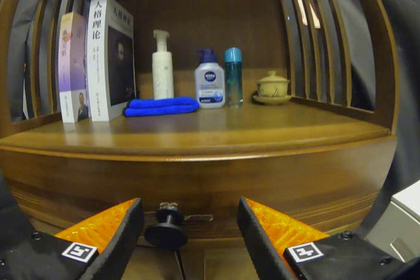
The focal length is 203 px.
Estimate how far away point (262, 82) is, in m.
0.409
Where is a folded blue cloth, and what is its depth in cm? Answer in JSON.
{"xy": [160, 107], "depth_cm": 35.7}
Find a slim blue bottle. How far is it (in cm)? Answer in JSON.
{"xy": [233, 75], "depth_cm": 40.6}
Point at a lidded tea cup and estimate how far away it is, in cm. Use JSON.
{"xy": [272, 88], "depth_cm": 40.0}
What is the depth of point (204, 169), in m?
0.171
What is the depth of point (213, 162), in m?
0.170
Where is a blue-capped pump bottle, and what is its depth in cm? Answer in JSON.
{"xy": [210, 80], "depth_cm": 39.3}
